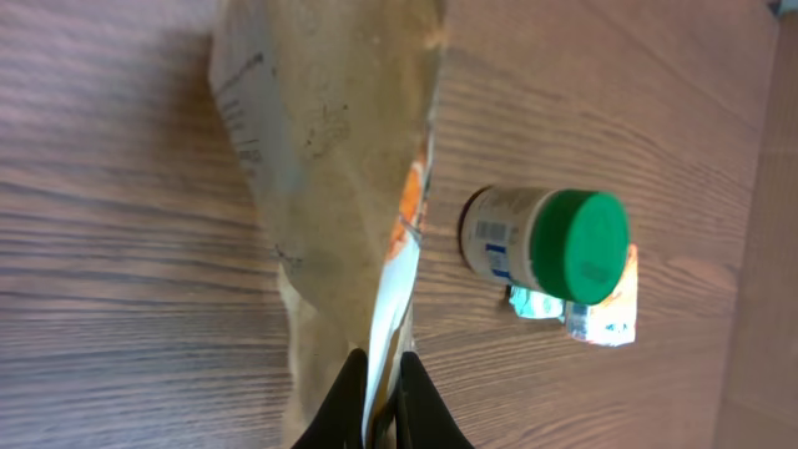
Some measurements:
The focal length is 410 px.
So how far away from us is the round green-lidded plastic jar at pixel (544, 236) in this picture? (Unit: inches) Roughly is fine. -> Its depth is about 9 inches.
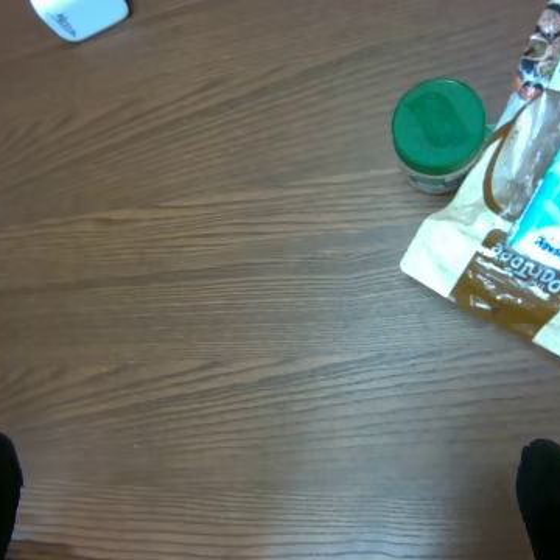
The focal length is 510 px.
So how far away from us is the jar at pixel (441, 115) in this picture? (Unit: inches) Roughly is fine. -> Its depth is about 14 inches.
